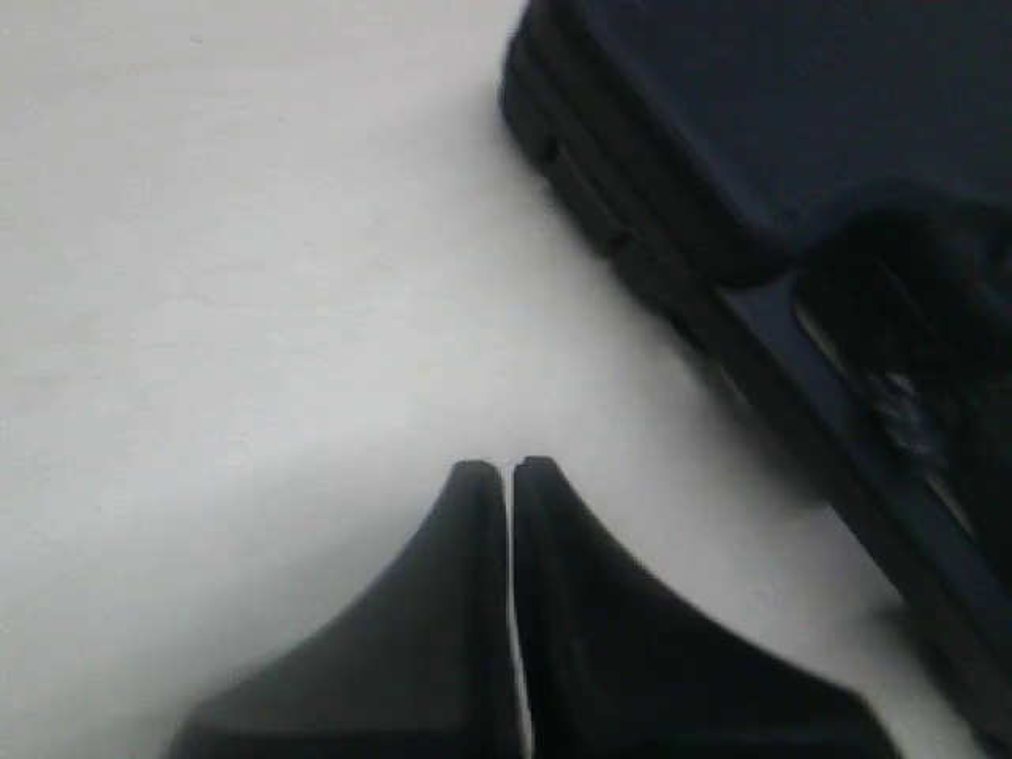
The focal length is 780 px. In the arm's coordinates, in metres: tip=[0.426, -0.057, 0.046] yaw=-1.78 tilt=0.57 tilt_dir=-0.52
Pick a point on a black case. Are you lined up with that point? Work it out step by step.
Black case: at (718, 138)
Where the gripper would land: (449, 527)
Offset right in the image ≈ 0.050 m
Offset up in the image ≈ 0.083 m
Image right, in the arm's axes = (cos(yaw), sin(yaw)) = (cos(-1.78), sin(-1.78)) = (-0.208, -0.978)
Image up, in the arm's axes = (-sin(yaw), cos(yaw)) = (0.978, -0.208)
Move = offset right · image right + offset up · image up = 0.050 · (-0.208, -0.978) + 0.083 · (0.978, -0.208) = (0.071, -0.066) m
Goal = tip + move = (0.426, -0.057) + (0.071, -0.066) = (0.497, -0.123) m
Length of the move = √(0.071² + (-0.066)²) = 0.097 m
Lined up (within 0.02 m)? 0.097 ≥ 0.02, so no
